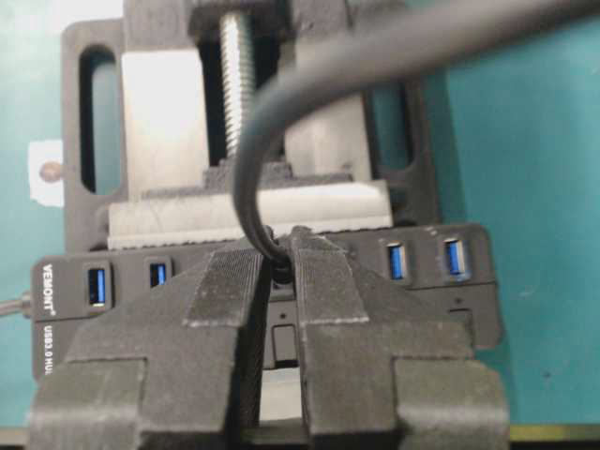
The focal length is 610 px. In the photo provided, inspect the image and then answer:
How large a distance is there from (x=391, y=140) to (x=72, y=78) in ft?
0.48

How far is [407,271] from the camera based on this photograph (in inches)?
8.41

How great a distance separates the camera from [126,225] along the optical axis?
215 millimetres

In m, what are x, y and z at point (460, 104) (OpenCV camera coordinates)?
(0.077, -0.060, 0.283)

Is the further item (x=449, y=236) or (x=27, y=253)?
(x=27, y=253)

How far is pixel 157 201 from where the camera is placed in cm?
21.6

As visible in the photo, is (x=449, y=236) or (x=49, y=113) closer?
(x=449, y=236)

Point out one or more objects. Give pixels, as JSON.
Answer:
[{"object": "USB", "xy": [279, 268]}]

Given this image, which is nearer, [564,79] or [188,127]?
[188,127]

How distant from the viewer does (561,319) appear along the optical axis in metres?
0.27

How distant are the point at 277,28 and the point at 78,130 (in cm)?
9.8

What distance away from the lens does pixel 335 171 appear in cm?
24.7

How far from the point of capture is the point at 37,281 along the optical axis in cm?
20.9

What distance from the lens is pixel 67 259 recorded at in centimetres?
21.0

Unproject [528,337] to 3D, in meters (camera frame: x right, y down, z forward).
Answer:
(0.102, 0.046, 0.267)

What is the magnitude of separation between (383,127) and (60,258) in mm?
153

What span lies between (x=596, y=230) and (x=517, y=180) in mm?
42

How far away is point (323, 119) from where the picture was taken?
9.87 inches
